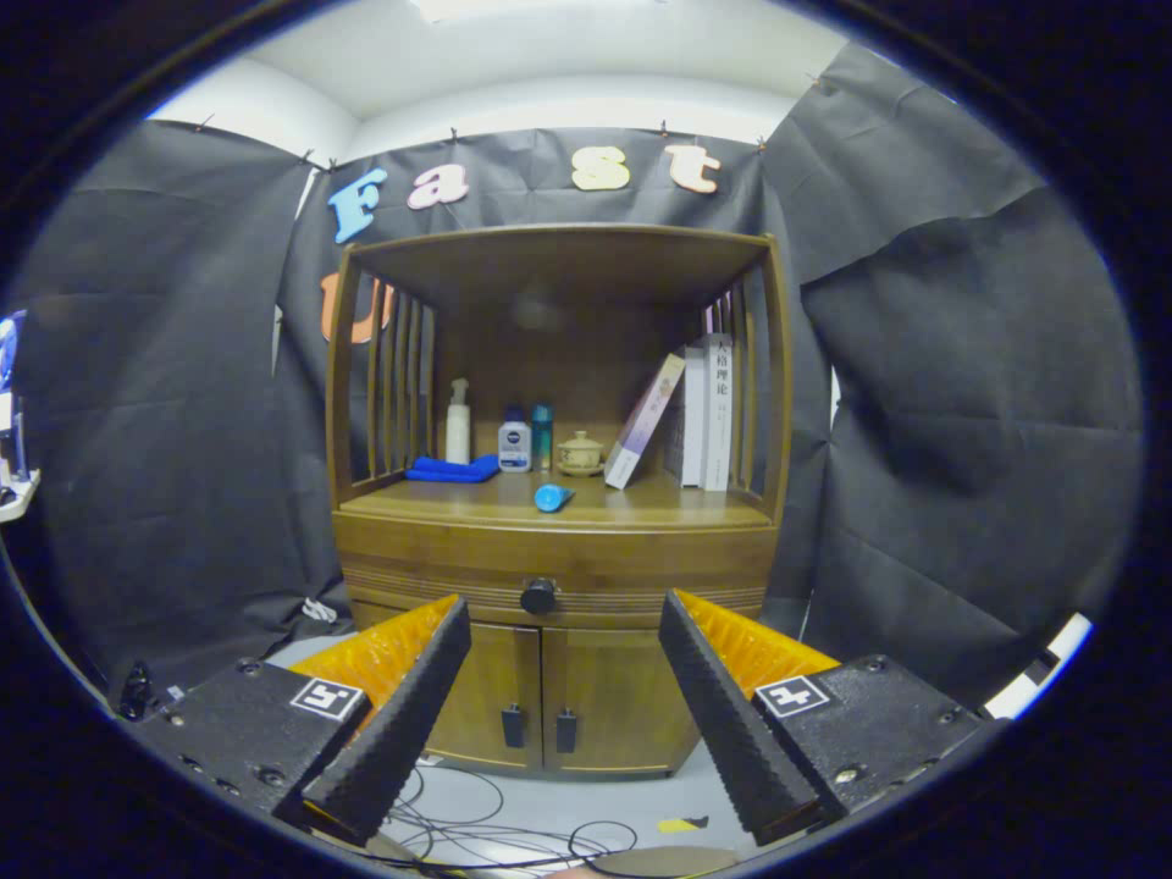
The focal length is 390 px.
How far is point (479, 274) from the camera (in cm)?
53.4
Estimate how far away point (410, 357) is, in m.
0.649
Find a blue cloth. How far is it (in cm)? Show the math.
Pixel: (435, 471)
Opposite edges: (406, 471), (497, 468)
Apparent size = sqrt((497 - 406)^2 + (471 - 468)^2) = 91 px
Actual size: about 15.8 cm
Depth = focal length * actual size / apparent size = 390 * 15.8 / 91 = 67.7 cm
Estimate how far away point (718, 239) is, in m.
0.396
